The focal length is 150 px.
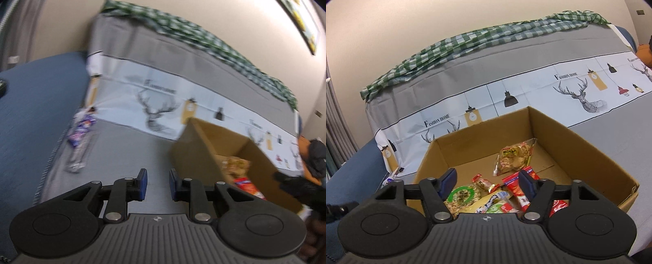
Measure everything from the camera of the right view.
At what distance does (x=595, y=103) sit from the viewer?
0.507 meters

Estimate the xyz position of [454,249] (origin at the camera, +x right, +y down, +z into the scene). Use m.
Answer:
(-0.011, 0.037, 0.039)

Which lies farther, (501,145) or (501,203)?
(501,145)

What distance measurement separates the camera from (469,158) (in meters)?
0.430

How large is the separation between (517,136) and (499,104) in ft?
0.787

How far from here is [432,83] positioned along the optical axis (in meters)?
0.609

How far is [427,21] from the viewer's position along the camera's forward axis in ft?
2.090

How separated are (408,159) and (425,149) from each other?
0.101 metres

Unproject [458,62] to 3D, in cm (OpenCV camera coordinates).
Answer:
(-12.7, -32.4, 59.9)

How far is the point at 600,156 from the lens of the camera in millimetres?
155

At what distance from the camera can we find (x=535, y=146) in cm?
39.3

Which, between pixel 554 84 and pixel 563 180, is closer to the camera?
pixel 563 180

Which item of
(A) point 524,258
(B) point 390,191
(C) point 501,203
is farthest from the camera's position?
(C) point 501,203

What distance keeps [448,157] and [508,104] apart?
33.3 centimetres

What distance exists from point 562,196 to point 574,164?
18.9 cm

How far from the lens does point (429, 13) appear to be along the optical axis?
0.617 meters

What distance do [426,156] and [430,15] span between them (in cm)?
82.9

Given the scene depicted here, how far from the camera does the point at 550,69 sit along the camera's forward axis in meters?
0.598

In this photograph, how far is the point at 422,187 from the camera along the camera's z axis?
80 millimetres

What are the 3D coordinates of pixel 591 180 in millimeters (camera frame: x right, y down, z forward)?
(159, 67, 185)

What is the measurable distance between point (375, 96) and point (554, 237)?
0.815m

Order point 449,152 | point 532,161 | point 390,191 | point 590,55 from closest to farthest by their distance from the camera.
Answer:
point 390,191 < point 532,161 < point 449,152 < point 590,55
